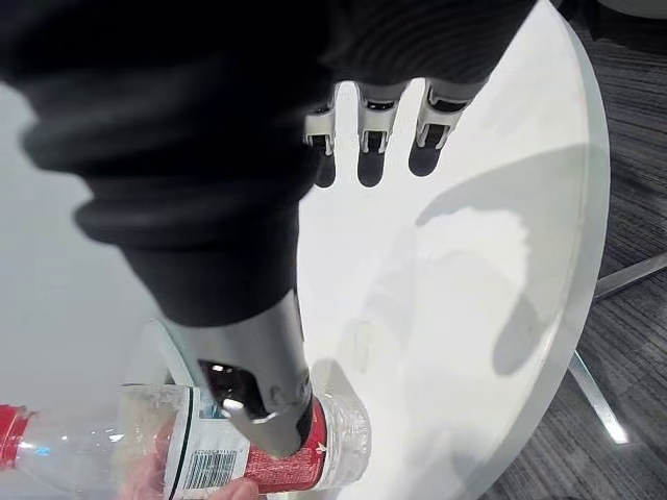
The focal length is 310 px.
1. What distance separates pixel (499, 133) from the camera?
around 7.0 inches
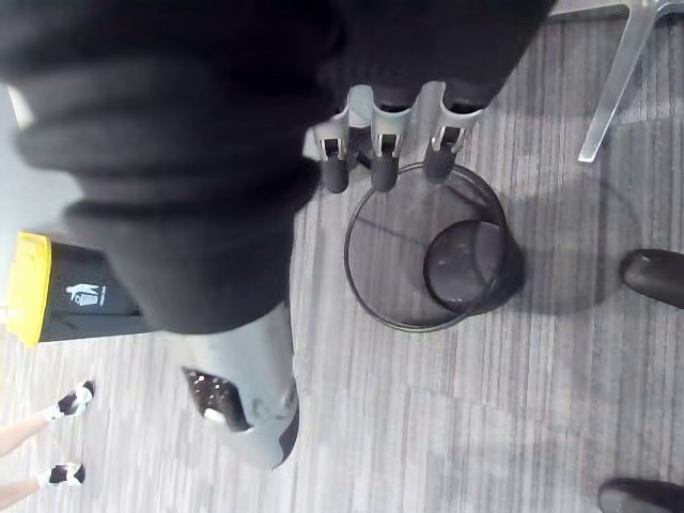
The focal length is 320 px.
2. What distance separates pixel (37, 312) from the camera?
around 39.5 inches
